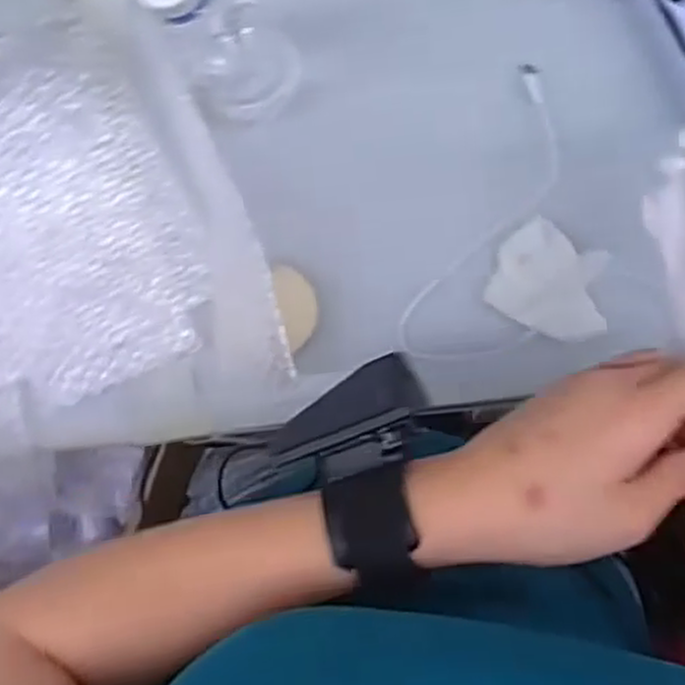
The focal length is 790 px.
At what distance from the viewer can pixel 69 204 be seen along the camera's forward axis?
1.734ft

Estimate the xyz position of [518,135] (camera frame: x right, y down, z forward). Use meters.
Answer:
(0.116, -0.139, 0.524)

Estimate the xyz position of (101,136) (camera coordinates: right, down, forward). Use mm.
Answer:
(-162, -139, 522)

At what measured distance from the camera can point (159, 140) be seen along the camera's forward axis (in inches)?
20.70

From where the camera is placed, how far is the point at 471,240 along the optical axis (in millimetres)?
536

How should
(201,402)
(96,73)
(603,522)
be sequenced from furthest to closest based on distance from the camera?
(201,402) > (96,73) > (603,522)

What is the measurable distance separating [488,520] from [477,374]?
0.853 ft

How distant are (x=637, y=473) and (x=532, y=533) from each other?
4.9 cm

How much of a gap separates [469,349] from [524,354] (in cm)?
3.7

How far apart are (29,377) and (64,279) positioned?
0.247 feet

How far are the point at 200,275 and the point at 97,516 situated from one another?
1.942ft

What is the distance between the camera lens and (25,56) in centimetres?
51.0

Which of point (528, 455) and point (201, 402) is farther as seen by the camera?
point (201, 402)

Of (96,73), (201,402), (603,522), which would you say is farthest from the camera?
(201,402)

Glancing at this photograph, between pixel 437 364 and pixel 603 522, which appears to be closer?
pixel 603 522

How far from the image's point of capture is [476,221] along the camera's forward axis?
53.6 centimetres

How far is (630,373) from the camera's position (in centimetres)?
32.7

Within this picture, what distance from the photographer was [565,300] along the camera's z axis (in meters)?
0.535

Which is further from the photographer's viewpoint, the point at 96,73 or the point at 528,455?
the point at 96,73

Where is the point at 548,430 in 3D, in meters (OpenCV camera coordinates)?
(0.081, 0.034, 0.315)

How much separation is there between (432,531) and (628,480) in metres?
0.078

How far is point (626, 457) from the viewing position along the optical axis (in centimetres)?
30.8

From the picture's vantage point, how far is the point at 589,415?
1.037ft
